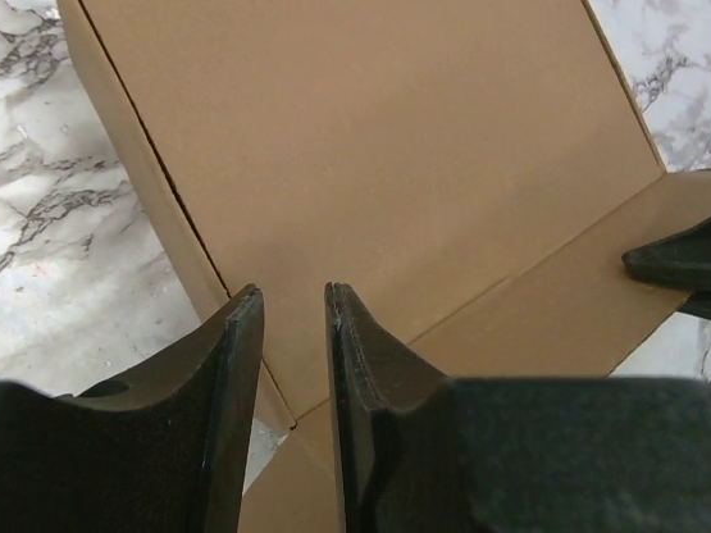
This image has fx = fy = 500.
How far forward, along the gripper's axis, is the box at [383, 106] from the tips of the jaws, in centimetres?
9.7
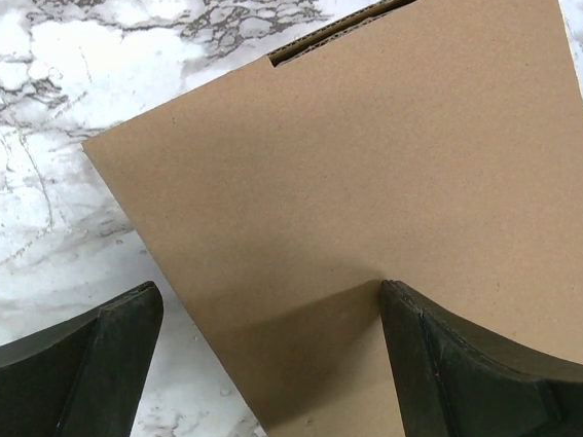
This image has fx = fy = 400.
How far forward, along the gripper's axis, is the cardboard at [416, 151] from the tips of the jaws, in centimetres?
3.5
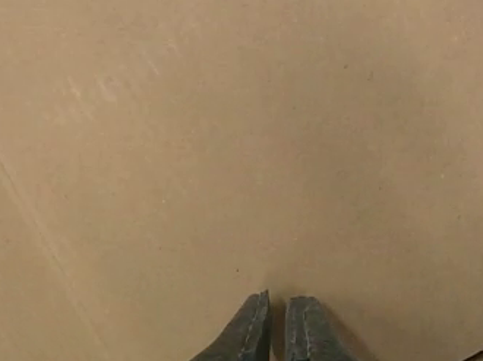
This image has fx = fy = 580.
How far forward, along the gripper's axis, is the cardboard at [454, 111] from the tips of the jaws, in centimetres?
3.4
